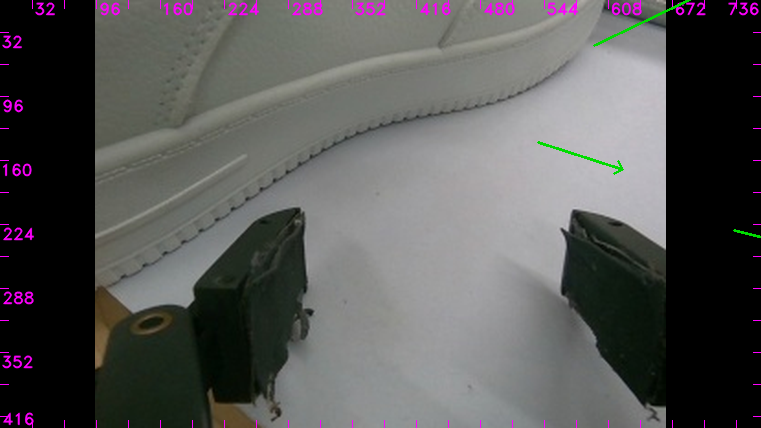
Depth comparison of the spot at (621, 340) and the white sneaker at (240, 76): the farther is the white sneaker at (240, 76).
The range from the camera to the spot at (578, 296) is 8.5 centimeters.
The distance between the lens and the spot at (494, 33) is 13.7 centimeters.
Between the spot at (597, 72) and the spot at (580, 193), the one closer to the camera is the spot at (580, 193).
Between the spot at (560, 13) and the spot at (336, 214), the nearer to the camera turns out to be the spot at (336, 214).
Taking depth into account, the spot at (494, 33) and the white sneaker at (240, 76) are 8.9 centimeters apart.
